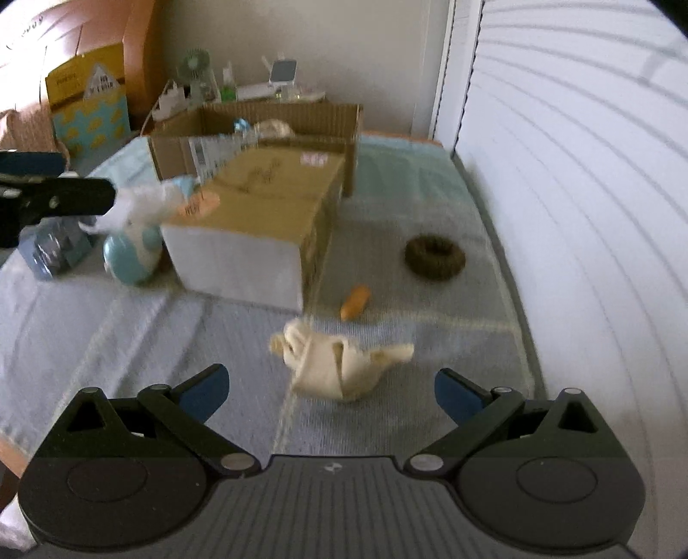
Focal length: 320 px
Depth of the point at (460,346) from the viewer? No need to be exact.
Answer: 19 centimetres.
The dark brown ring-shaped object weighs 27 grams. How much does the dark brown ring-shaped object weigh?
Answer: The dark brown ring-shaped object weighs 27 grams.
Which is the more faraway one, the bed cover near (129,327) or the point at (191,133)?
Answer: The point at (191,133).
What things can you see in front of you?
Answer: Cardboard boxes, cream cloth, dark brown ring, small orange object, small fan, green bottle, bed cover.
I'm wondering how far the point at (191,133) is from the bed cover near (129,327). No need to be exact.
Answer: 29 centimetres.
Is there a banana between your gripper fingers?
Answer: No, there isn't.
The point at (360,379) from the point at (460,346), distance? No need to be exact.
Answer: 8 centimetres.
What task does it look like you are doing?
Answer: I seem to be reaching with my open gripper to pick up a crumpled cream cloth.
